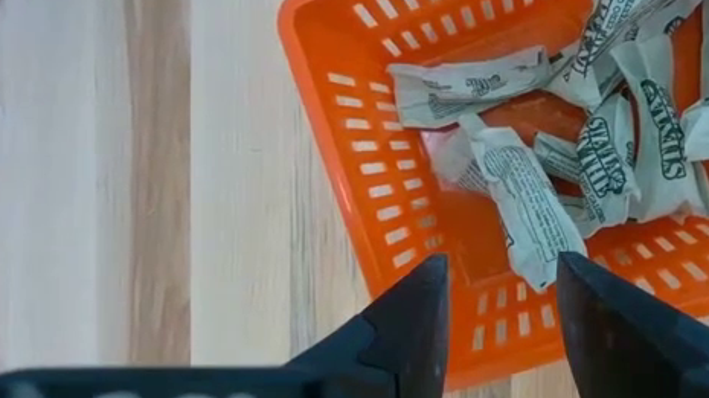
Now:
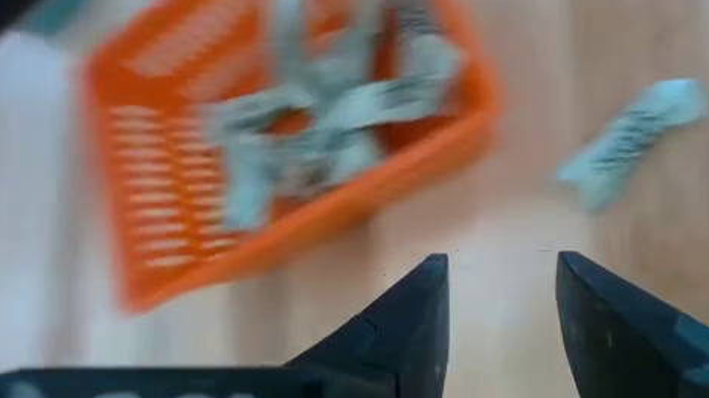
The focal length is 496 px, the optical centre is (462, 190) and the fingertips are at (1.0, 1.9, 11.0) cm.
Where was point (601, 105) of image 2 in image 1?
out of view
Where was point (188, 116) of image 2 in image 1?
[385, 82]
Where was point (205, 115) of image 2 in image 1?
[399, 82]
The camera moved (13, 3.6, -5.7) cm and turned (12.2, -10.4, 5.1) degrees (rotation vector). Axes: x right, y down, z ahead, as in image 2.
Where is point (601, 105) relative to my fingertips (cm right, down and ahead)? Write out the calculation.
Match in image 1: out of view, so can't triangulate
Estimated depth ~ 18.4 cm
Right of the camera = (x - centre x) * depth / focal length = (601 - 462) * 18.4 / 496 = 5.2 cm
Down from the camera = (y - centre y) * depth / focal length = (105 - 190) * 18.4 / 496 = -3.2 cm
From the fingertips = (right, down, depth) - fingertips = (5.2, -3.2, 18.4) - (1.0, 1.9, 11.0) = (4.2, -5.1, 7.4) cm
If I closed now, would that point be between the fingertips? no
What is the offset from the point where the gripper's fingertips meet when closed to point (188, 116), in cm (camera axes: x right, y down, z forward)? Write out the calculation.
Match in image 1: (385, 82)
Lens distortion: small
With the camera's turn undone = (385, 82) rotated by (-12.2, 10.4, -5.1) degrees = (472, 193)
Parallax in x = 472 - 188 = 284 px
Pixels from centre = 472 - 462 = 10 px
Depth = (focal length * move right - pixels from centre * move ahead) / parallax = (496 * 13 - 10 * (-5.7)) / 284 = (6448 - (-57)) / 284 = 6505 / 284 = 22.9 cm
Right of the camera ~ -12.8 cm
Down from the camera ~ -3.5 cm
From the fingertips = (right, down, depth) - fingertips = (-12.8, -3.5, 22.9) - (1.0, 1.9, 11.0) = (-13.8, -5.4, 11.9) cm
If I closed now, would that point be between the fingertips? no
